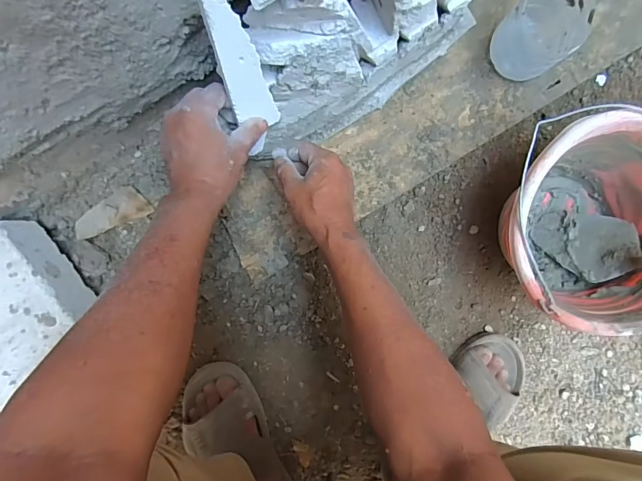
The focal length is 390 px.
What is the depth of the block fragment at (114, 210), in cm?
57.0
